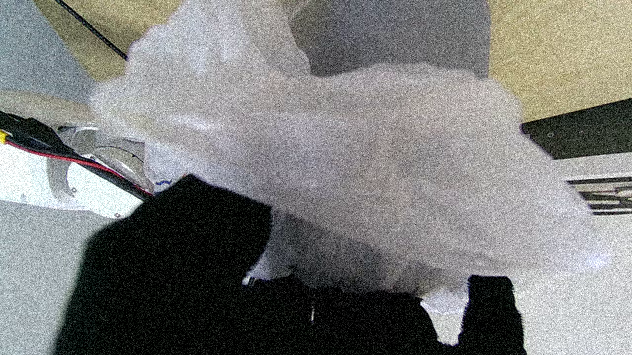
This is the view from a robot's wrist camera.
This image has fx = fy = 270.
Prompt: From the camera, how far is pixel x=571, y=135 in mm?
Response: 383 mm

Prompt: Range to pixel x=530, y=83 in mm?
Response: 347 mm

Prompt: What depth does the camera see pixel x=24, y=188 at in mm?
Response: 259 mm

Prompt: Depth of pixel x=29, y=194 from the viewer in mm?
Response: 262 mm

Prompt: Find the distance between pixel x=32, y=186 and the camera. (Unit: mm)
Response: 257 mm

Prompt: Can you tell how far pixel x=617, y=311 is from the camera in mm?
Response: 259 mm

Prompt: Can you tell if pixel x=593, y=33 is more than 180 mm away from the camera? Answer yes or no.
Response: yes

